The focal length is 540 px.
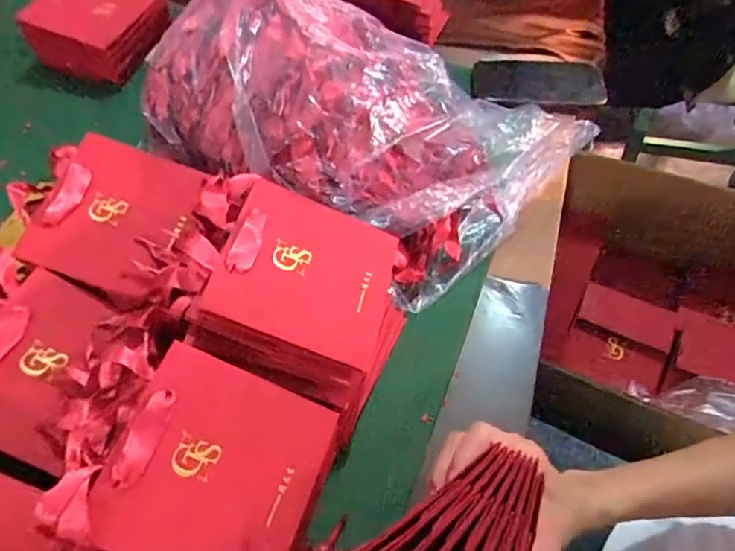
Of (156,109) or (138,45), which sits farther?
(138,45)

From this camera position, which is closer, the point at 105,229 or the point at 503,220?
the point at 105,229

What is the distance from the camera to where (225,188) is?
1.514ft

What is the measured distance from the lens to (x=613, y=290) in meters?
0.828

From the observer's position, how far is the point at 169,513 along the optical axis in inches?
14.31

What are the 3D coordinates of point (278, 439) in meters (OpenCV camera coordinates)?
(-0.067, 0.123, 0.405)

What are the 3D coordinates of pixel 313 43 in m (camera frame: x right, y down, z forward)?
(-0.052, -0.226, 0.524)

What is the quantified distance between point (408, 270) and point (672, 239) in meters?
0.482

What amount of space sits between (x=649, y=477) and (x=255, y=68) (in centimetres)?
50.4

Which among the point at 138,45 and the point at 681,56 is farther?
the point at 681,56

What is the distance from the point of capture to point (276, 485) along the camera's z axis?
39.4 centimetres

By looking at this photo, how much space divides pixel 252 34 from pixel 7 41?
1.585 ft

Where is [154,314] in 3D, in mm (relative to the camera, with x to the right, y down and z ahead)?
(-185, 34, 470)

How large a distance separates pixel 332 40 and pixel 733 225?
61.7 centimetres

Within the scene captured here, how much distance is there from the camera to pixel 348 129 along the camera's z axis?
477 millimetres

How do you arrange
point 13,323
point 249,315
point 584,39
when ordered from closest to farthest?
point 249,315 < point 13,323 < point 584,39

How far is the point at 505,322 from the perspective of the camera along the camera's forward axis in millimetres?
542

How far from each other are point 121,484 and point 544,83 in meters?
0.685

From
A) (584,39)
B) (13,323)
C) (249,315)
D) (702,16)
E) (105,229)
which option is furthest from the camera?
(702,16)

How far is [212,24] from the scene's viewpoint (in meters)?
0.600

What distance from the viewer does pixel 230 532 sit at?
14.62 inches

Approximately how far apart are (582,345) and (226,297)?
59.7 cm

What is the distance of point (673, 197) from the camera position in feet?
2.488
